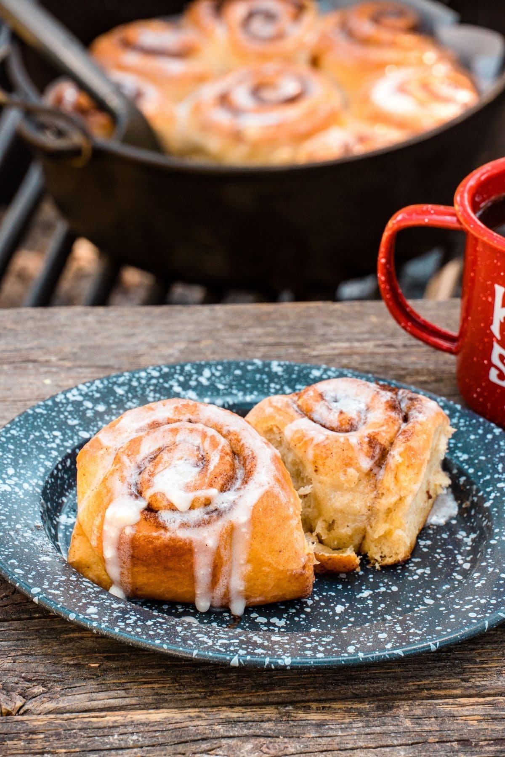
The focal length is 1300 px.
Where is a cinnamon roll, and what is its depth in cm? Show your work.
Position in the image: (188, 510)
Endpoints: (77, 462), (311, 565)
Size in pixels = sqrt((311 - 77)^2 + (565 - 462)^2) = 256 px
Actual size ≈ 9.9 cm
Distance from the camera = focal length * actual size / size in pixels = 1300 * 9.9 / 256 = 50.3 cm
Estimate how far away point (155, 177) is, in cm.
90.1
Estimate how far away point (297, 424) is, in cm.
54.9
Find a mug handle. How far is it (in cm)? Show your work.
Position in the image: (392, 282)
Endpoints: (410, 205), (416, 338)
Size in pixels = sqrt((416 - 410)^2 + (338 - 205)^2) = 133 px
Actual size ≈ 6.5 cm
Distance from the camera = focal length * actual size / size in pixels = 1300 * 6.5 / 133 = 63.5 cm
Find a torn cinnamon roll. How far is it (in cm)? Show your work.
Position in the image: (360, 465)
Endpoints: (316, 385), (407, 559)
Size in pixels = sqrt((407 - 316)^2 + (559 - 385)^2) = 196 px
Actual size ≈ 8.2 cm
Distance from the camera = focal length * actual size / size in pixels = 1300 * 8.2 / 196 = 54.4 cm
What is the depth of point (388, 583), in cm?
52.9
